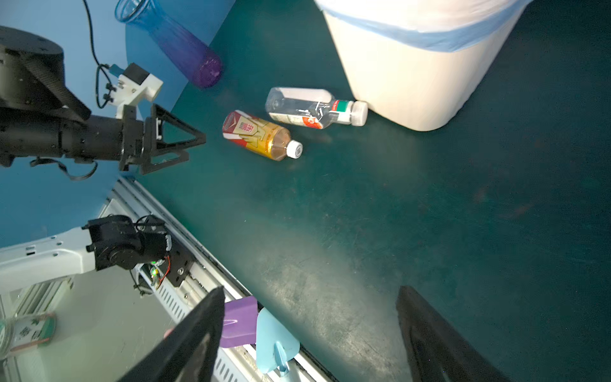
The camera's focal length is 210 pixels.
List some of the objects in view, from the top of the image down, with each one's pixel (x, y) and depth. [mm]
1. white trash bin: [415, 63], 237 mm
2. purple glass vase: [202, 67], 571 mm
3. clear plastic bottle: [318, 109], 408 mm
4. clear plastic bottle: [273, 141], 413 mm
5. purple plastic scoop: [239, 328], 383 mm
6. light blue plastic scoop: [276, 346], 350 mm

